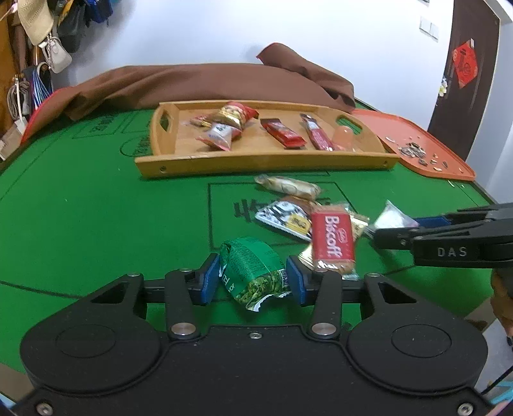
Question: Locate the green packet in 3D relative to the camera. Output x, y, z in inches, where the axes are x right, y up, z backward.
Answer: (-0.1, -1.6, -5.2)

